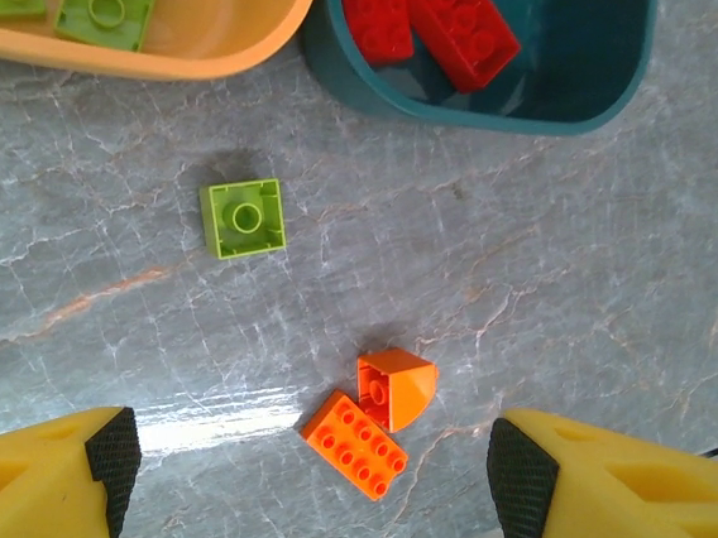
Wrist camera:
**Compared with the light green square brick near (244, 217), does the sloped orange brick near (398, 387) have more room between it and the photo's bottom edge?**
no

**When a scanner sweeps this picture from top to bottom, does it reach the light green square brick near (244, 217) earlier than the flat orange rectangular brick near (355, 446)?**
yes

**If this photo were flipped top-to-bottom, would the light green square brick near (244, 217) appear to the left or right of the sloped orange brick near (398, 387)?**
left

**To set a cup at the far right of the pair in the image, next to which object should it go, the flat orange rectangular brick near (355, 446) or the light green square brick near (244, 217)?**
the flat orange rectangular brick

